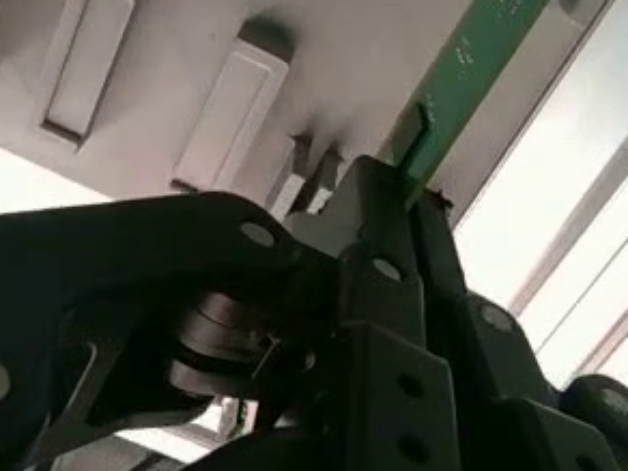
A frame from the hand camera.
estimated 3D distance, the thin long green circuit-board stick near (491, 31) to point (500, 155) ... 0.120 meters
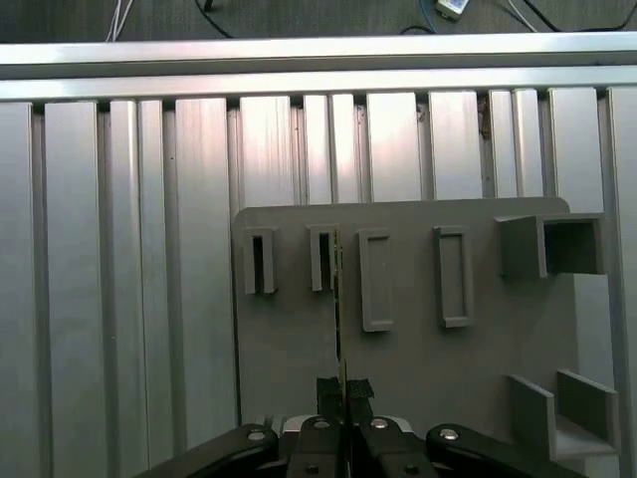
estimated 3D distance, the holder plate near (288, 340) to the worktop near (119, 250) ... 0.116 meters
